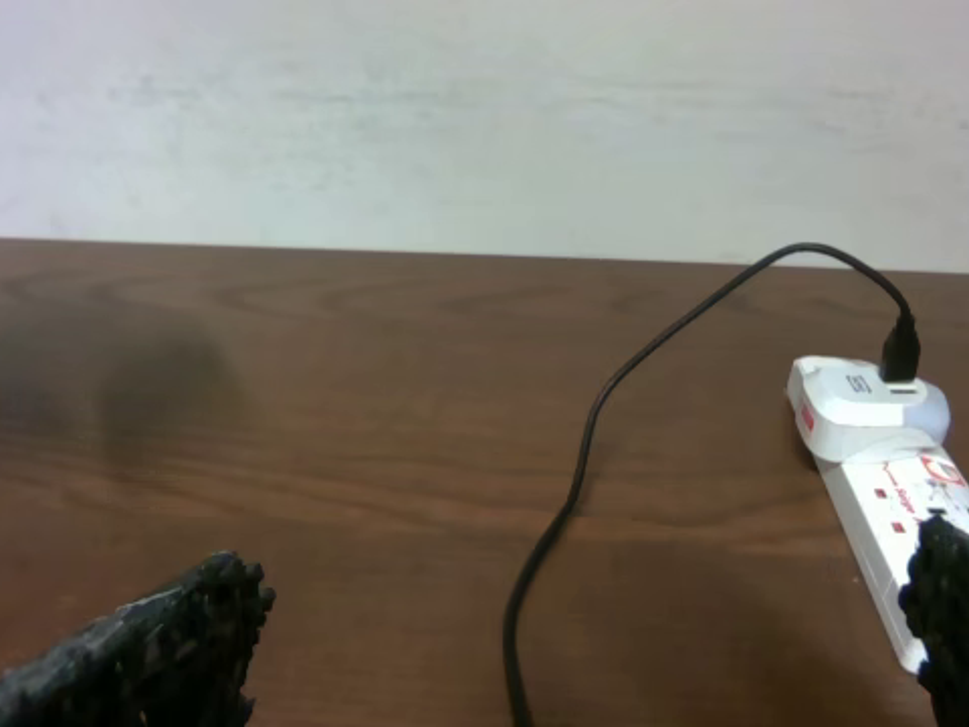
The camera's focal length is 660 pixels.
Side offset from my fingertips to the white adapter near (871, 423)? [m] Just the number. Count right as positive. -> +0.151
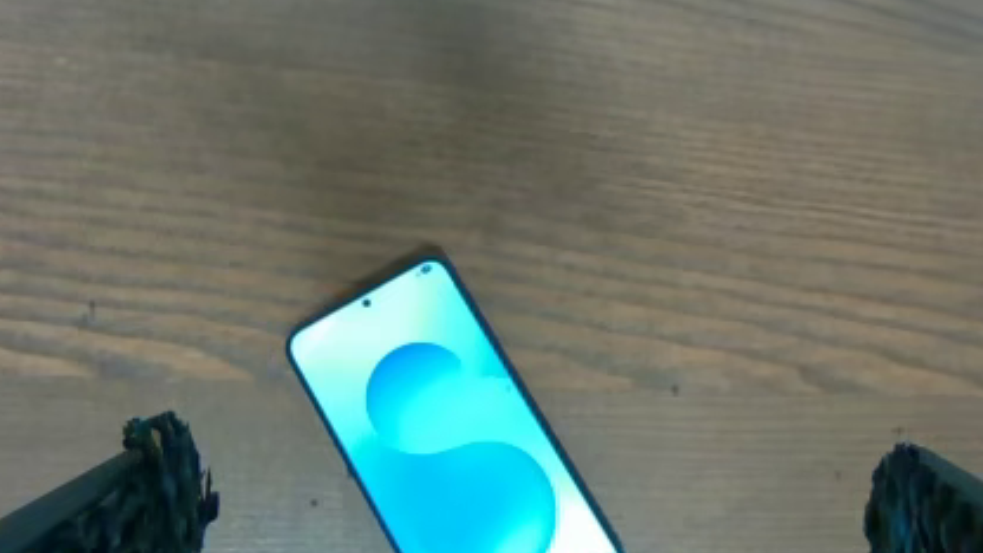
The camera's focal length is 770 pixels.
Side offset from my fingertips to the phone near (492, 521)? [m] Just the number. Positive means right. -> -0.017
